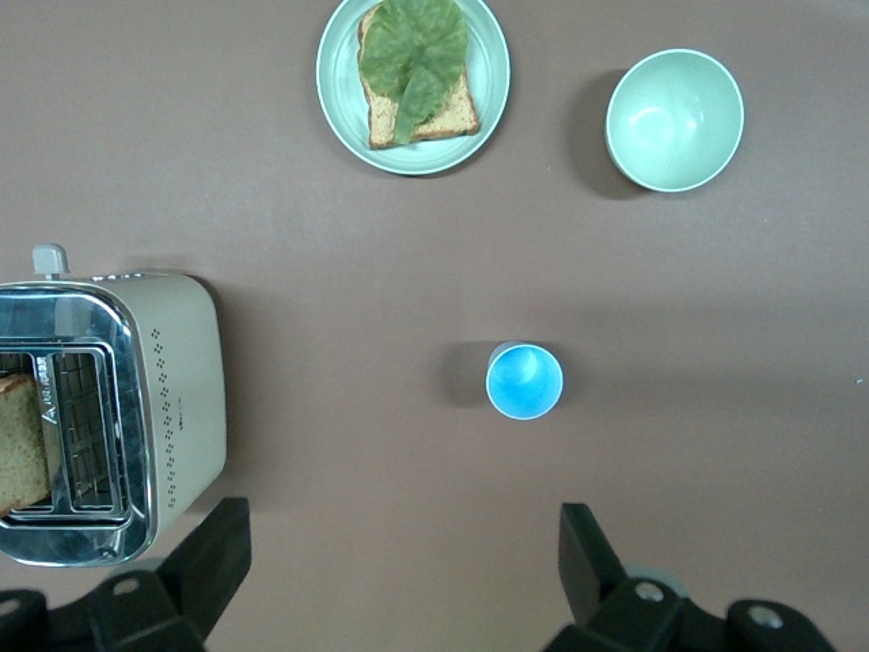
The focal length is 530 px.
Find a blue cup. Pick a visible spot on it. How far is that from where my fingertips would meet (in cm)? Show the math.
Where the fingertips would meet: pixel (405, 530), depth ≈ 16.4 cm
Blue cup: pixel (523, 376), depth ≈ 60.4 cm
Forward = object depth − fingertip depth = 60.4 − 16.4 = 44.0 cm
Right of the fingertips ≈ 10.7 cm
Down from the fingertips ≈ -1.1 cm
Total distance = √(forward² + right² + down²) = √(44.0² + 10.7² + (-1.1)²) = 45.3 cm
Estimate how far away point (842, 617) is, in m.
0.659
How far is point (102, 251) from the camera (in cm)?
59.5
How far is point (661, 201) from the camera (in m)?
0.581
